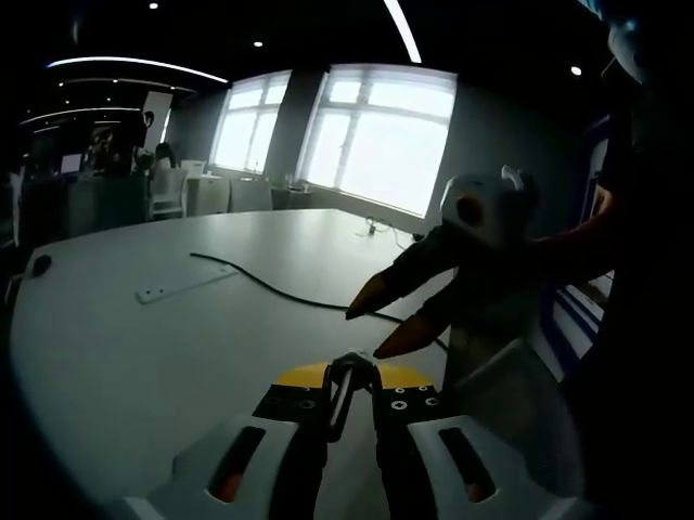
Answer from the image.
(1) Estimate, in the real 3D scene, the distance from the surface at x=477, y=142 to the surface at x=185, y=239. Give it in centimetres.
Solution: ~250.9 centimetres.
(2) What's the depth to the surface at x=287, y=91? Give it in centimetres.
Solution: ~285.8 centimetres.
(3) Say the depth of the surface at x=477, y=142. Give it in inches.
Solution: ~72.9 inches.
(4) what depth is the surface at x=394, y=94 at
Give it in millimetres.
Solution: ~2225 millimetres.
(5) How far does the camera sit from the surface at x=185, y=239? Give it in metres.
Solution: ~0.676 metres.
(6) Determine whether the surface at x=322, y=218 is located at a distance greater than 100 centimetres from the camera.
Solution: Yes.
